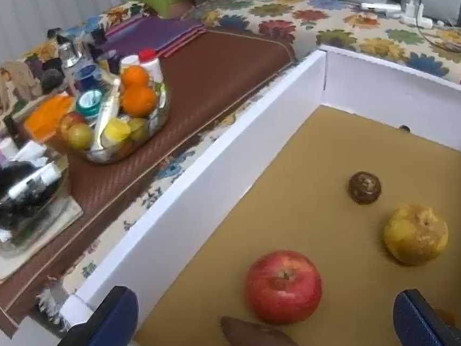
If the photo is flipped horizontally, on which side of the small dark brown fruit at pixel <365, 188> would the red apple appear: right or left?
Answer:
right
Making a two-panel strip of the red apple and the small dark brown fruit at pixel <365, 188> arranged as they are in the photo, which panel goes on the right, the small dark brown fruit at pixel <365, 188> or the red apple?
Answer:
the small dark brown fruit
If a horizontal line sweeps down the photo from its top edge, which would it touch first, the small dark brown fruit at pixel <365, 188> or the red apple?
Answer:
the small dark brown fruit
